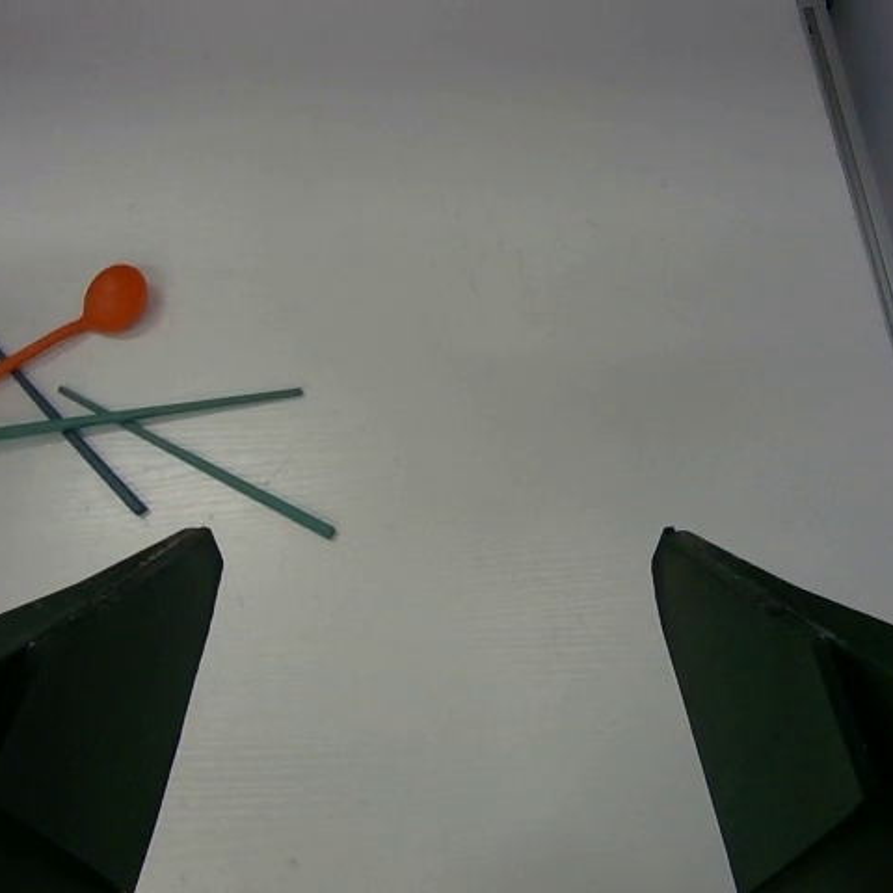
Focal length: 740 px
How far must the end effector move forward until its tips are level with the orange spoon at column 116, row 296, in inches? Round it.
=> About 10 in along the axis.
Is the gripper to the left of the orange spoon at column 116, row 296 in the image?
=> No
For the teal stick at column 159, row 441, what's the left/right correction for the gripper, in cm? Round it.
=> About 16 cm left, I think.
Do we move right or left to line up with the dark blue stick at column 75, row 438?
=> Left, judging by the image.
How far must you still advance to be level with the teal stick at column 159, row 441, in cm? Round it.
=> The teal stick at column 159, row 441 is 19 cm ahead.
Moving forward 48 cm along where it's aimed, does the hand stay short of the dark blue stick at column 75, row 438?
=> No
